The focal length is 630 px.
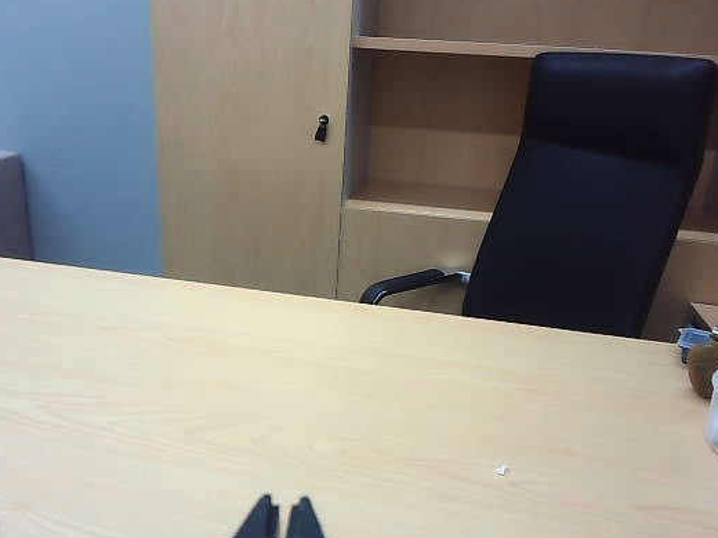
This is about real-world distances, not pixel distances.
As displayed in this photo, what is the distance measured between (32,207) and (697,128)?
2.301 m

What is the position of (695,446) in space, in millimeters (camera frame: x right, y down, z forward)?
(383, 202, 725)

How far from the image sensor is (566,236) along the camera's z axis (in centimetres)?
140.1

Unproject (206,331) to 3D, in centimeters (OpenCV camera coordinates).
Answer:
(-22.3, 9.2, 91.1)

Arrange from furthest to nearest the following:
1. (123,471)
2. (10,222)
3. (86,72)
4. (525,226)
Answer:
(10,222) > (86,72) > (525,226) > (123,471)

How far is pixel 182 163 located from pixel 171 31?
340 mm

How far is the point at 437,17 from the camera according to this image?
1.841m

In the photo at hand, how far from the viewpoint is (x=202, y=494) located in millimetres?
579

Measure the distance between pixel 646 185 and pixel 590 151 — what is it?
157 millimetres

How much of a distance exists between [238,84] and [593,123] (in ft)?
2.866

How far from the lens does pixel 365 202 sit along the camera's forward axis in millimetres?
1753

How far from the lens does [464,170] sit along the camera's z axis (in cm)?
204.7

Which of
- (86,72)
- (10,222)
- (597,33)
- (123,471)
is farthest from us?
(10,222)

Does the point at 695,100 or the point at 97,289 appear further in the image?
the point at 695,100

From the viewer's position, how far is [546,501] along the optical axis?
0.609 m

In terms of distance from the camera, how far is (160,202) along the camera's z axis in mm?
1787

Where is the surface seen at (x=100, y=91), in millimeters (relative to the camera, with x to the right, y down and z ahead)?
(-932, -638, 2262)

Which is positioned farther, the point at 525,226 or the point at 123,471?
the point at 525,226

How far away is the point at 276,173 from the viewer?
169.5 cm

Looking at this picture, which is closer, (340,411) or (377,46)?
(340,411)

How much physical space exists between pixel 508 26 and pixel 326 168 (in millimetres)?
688

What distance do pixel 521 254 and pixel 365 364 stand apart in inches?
29.64

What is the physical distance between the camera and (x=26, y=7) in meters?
2.187
